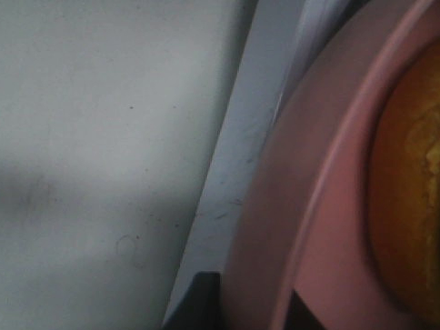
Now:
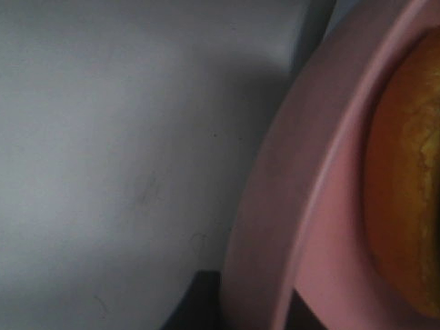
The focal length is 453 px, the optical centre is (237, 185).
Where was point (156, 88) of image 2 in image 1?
[18, 76]
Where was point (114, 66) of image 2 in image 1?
out of view
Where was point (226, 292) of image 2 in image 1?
on the gripper
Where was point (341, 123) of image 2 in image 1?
moved
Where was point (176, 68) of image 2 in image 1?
[46, 44]
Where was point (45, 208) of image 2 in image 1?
out of view
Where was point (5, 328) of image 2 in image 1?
out of view
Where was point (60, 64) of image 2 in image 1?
out of view
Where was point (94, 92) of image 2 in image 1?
out of view
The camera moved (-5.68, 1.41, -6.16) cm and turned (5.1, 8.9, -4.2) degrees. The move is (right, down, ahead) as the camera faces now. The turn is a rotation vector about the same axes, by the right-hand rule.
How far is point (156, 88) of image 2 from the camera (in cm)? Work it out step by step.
Same point in image 1: (18, 76)
Lens distortion: small
Without the rotation = (18, 76) rotated by (-5.1, -8.9, 4.2) degrees = (-63, 90)
Disparity in x = -63 - 156 = -219 px
Pixels from centre = -63 - 237 = -300 px
Depth = (focal length * move right - pixels from centre * move ahead) / disparity = (453 * (-5.68) - (-300) * (-6.16)) / (-219) = (-2573.04 - 1848) / (-219) = -4421.04 / (-219) = 20.2 cm
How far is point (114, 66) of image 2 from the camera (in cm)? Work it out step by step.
Same point in image 1: out of view, so can't triangulate
Depth by eye: about 18.7 cm
